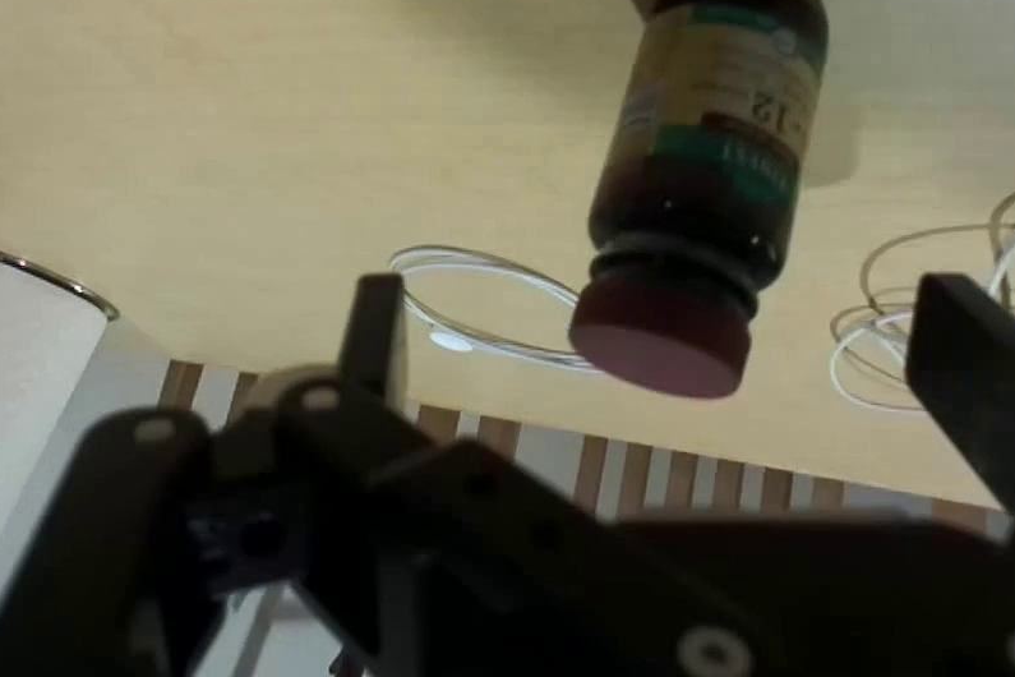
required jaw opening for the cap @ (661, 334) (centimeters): 3.9
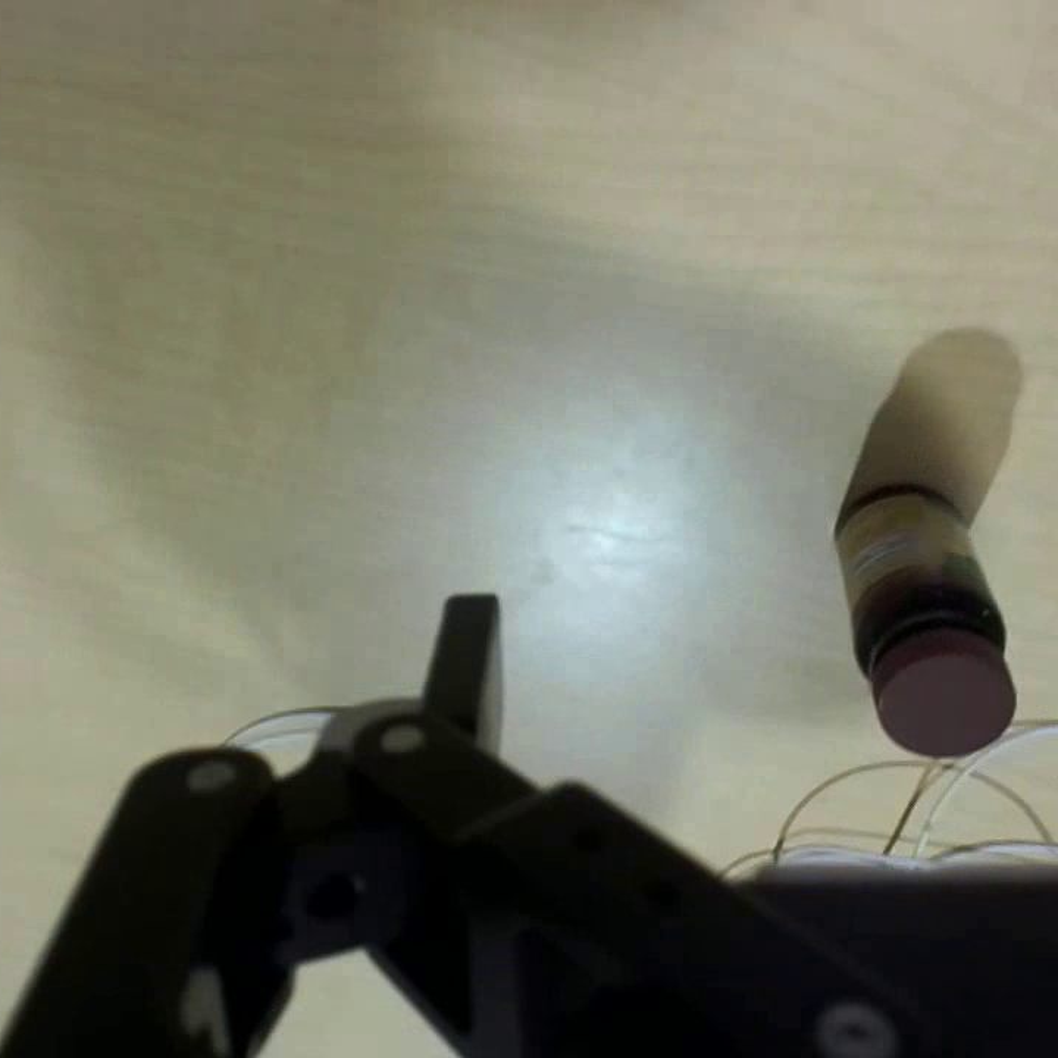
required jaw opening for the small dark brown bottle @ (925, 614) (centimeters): 4.4
